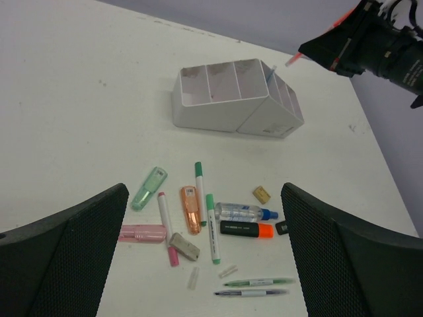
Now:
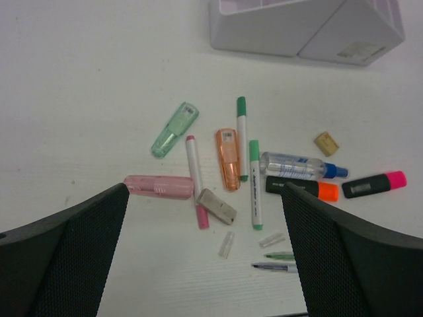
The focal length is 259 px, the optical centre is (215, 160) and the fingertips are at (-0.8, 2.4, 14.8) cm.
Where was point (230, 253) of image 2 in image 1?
[196, 284]
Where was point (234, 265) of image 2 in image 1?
[200, 295]
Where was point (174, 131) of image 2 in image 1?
[149, 189]
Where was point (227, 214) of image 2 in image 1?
[193, 252]
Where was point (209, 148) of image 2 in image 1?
[176, 201]
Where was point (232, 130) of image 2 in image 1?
[193, 187]
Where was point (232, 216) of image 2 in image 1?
[197, 253]
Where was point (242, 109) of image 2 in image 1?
[199, 171]
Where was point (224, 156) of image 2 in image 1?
[188, 207]
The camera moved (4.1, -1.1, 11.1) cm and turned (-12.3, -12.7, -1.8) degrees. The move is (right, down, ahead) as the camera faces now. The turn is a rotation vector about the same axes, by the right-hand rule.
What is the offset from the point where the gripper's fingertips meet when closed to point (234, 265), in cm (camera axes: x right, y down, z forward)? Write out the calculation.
Same point in image 1: (200, 295)
Lens distortion: small
Corrected for the turn = (200, 295) rotated by (12.3, 12.7, 1.8) degrees = (254, 232)
Parallax in y = 232 - 265 = -33 px
Pixels from centre = 232 - 160 = 72 px
Depth = (focal length * move down - pixels from centre * move ahead) / parallax = (259 * (-1.1) - 72 * 11.1) / (-33) = (-284.9 - 799.2) / (-33) = -1084.1 / (-33) = 32.9 cm
Right of the camera = (x - centre x) * depth / focal length = (234 - 215) * 32.9 / 259 = 2.4 cm
Down from the camera = (y - centre y) * depth / focal length = (265 - 160) * 32.9 / 259 = 13.3 cm
From the fingertips = (right, down, depth) - fingertips = (2.4, 13.3, 32.9) - (-0.8, 2.4, 14.8) = (3.2, 10.9, 18.1) cm
Would closing now pinch that exact spot? no
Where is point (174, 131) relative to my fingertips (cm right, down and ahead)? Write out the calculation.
Same point in image 1: (149, 189)
Lens distortion: small
Corrected for the turn = (149, 189) rotated by (12.3, 12.7, 1.8) degrees = (208, 132)
Parallax in x = 208 - 174 = 34 px
Pixels from centre = 208 - 215 = -7 px
Depth = (focal length * move right - pixels from centre * move ahead) / parallax = (259 * 4.1 - (-7) * 11.1) / 34 = (1061.9 - (-77.7)) / 34 = 1139.6 / 34 = 33.5 cm
Right of the camera = (x - centre x) * depth / focal length = (174 - 215) * 33.5 / 259 = -5.3 cm
Down from the camera = (y - centre y) * depth / focal length = (131 - 160) * 33.5 / 259 = -3.8 cm
From the fingertips = (right, down, depth) - fingertips = (-5.3, -3.8, 33.5) - (-0.8, 2.4, 14.8) = (-4.5, -6.2, 18.7) cm
Would closing now pinch that exact spot? no
